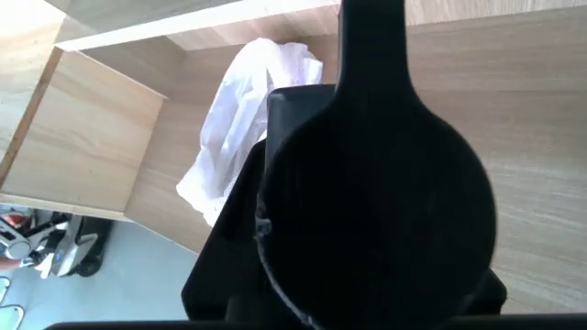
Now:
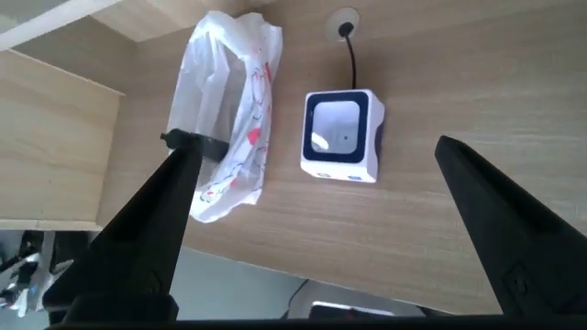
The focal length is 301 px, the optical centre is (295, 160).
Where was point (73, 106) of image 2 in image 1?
[121, 105]
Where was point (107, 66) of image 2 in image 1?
[157, 71]
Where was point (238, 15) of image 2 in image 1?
[284, 42]
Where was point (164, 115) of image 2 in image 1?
[200, 122]
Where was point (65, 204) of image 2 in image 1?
[100, 193]
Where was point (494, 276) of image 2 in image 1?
on the gripper
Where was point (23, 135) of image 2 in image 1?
[75, 126]
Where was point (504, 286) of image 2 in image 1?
on the gripper
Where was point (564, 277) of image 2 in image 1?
on the gripper
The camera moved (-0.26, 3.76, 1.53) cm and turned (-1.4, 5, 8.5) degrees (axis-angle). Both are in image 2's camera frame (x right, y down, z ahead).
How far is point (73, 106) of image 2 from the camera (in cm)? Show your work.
In image 1: (121, 105)
Lens distortion: small
Without the rotation = (121, 105) rotated by (1.4, -5, -8.5) degrees = (76, 124)
Shift in y = 124 - 106 = 18 px
Pixels from centre = 124 - 160 = -36 px
Depth = (focal length * move down - pixels from centre * move ahead) / shift = (301 * 3.76 - (-36) * 1.53) / 18 = (1131.76 - (-55.08)) / 18 = 1186.84 / 18 = 65.9 cm
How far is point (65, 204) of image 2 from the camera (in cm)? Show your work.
In image 1: (100, 193)
Lens distortion: small
Without the rotation = (100, 193) rotated by (1.4, -5, -8.5) degrees = (68, 220)
Shift in y = 220 - 204 = 16 px
Pixels from centre = 220 - 160 = 60 px
Depth = (focal length * move down - pixels from centre * move ahead) / shift = (301 * 3.76 - 60 * 1.53) / 16 = (1131.76 - 91.8) / 16 = 1039.96 / 16 = 65.0 cm
